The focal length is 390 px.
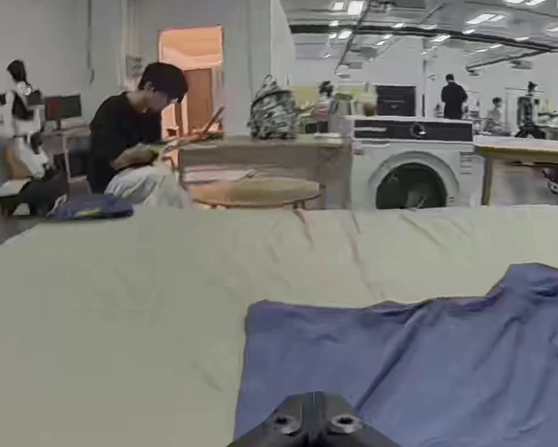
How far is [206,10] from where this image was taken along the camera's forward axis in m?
6.006

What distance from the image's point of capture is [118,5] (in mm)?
5404

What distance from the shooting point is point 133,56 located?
601.1 centimetres

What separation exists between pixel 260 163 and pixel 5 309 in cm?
143.2

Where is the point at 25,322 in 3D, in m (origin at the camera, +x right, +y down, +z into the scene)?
(-0.425, 0.164, 0.566)

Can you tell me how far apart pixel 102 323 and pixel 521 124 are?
24.356ft

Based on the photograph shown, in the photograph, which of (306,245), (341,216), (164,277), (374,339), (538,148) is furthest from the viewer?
(538,148)

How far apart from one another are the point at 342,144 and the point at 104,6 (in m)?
5.733

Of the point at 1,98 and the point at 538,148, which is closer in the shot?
the point at 538,148

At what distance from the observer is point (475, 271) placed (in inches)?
29.32

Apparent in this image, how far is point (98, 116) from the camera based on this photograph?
1.799 metres

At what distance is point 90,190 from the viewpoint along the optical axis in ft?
6.274

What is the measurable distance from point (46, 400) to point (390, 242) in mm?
787

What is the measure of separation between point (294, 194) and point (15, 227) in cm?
272.9

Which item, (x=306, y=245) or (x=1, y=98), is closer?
(x=306, y=245)

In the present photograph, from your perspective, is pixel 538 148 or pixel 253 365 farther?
pixel 538 148

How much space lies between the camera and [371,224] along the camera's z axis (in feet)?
3.549

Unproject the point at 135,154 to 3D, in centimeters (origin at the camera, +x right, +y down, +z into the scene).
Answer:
(-70.7, -33.6, 184.8)

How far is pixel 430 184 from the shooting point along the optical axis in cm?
176.2

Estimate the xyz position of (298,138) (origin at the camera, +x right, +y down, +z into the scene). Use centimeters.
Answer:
(9.5, -42.5, 194.3)

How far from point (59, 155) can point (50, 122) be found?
19.28 inches

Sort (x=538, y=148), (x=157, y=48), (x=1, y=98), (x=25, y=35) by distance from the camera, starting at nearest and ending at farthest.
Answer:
(x=538, y=148) < (x=1, y=98) < (x=25, y=35) < (x=157, y=48)

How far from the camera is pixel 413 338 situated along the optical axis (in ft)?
1.763
